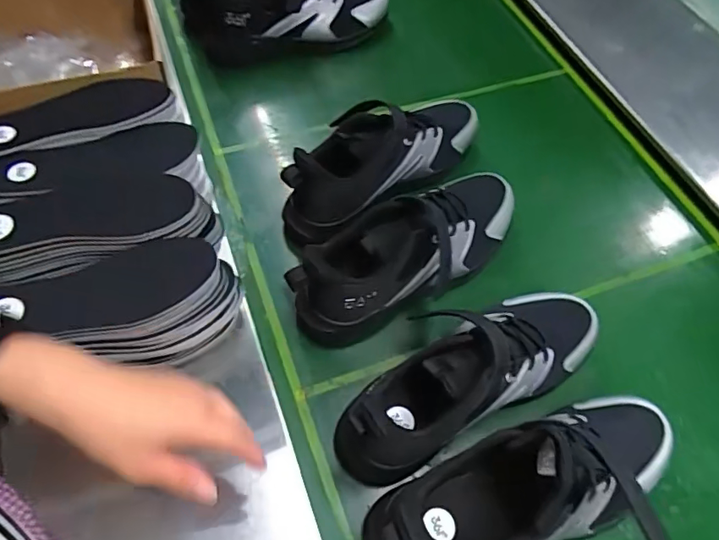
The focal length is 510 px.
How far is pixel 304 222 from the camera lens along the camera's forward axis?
22.43 inches

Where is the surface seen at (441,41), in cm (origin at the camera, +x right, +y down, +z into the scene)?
(17.4, -48.5, 108.7)

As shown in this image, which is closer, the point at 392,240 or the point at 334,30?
the point at 392,240

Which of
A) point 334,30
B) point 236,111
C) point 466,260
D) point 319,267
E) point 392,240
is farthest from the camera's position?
point 236,111

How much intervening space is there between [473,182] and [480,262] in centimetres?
9.7

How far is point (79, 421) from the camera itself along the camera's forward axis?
0.946 ft

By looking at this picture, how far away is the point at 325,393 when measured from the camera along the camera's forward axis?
51.9cm

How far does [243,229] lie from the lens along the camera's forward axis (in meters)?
0.597

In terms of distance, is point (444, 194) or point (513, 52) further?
point (513, 52)

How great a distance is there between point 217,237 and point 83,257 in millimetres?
117

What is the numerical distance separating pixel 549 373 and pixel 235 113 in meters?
0.613

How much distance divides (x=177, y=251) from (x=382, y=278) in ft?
0.618

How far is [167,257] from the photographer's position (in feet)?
1.479

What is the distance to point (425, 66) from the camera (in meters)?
0.819

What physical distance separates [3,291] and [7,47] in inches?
15.91

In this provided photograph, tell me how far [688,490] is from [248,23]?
2.397 ft

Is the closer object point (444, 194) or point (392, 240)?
point (392, 240)

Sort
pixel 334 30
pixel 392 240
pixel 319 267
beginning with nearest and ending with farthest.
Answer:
pixel 319 267
pixel 392 240
pixel 334 30

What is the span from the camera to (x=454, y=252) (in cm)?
54.5

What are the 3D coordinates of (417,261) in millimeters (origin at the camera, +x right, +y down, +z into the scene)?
(58, -9, 512)

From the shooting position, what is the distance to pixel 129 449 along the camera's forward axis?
0.297 m

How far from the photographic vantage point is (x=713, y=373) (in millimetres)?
552

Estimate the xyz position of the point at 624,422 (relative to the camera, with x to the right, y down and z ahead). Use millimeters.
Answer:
(236, 136, 455)
